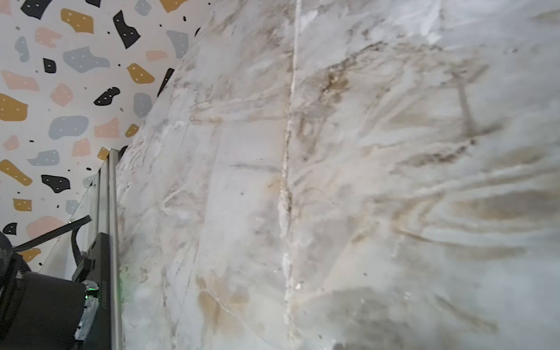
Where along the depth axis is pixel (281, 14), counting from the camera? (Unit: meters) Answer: It's roughly 0.281 m from the lens.
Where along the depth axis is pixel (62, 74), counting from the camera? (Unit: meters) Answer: It's roughly 0.468 m from the lens.
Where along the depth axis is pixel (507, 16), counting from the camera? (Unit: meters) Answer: It's roughly 0.131 m from the lens.
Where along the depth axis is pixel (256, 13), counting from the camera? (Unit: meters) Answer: It's roughly 0.323 m from the lens.
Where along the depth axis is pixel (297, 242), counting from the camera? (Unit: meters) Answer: It's roughly 0.156 m from the lens.
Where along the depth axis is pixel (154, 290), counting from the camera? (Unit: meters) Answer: It's roughly 0.237 m from the lens.
